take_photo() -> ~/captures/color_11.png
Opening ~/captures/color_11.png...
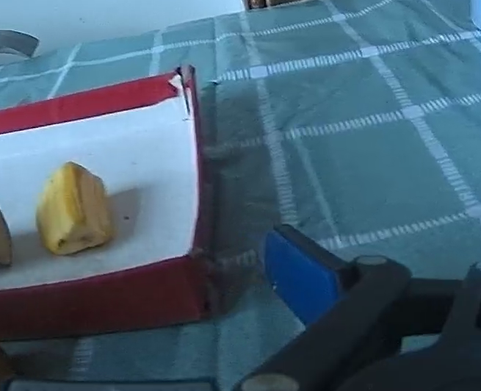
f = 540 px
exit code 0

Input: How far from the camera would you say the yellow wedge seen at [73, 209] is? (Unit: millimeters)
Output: about 258 millimetres
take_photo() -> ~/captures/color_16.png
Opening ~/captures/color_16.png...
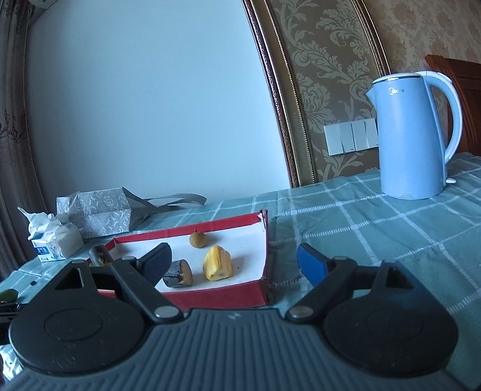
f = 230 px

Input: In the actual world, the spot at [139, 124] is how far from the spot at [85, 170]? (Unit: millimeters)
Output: about 362 millimetres
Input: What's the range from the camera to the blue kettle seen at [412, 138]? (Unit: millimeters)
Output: about 322 millimetres
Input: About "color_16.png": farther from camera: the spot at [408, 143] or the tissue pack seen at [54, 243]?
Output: the tissue pack seen at [54, 243]
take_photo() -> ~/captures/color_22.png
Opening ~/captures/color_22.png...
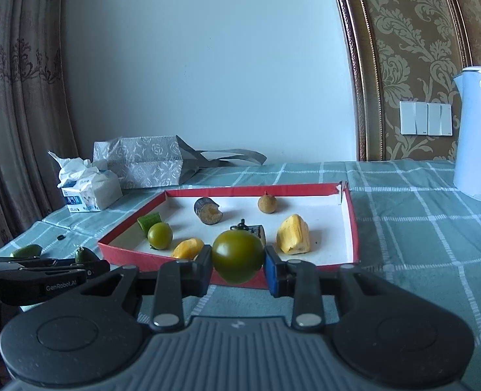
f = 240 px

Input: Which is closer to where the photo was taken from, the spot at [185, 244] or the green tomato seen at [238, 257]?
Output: the green tomato seen at [238, 257]
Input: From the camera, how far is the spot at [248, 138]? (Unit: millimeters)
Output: about 777 millimetres
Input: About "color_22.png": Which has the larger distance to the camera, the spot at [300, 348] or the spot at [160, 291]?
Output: the spot at [160, 291]
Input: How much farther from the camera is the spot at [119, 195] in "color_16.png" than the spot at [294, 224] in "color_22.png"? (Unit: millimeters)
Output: 253 millimetres
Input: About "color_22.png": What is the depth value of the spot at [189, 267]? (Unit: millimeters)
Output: about 94 millimetres
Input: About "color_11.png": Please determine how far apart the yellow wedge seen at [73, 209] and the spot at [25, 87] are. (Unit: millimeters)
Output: about 285 millimetres
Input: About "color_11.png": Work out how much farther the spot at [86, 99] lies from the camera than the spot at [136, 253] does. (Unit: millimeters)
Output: about 102 millimetres
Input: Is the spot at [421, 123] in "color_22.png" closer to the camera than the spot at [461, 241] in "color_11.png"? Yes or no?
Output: no
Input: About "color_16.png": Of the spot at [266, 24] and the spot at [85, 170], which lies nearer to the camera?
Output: the spot at [266, 24]
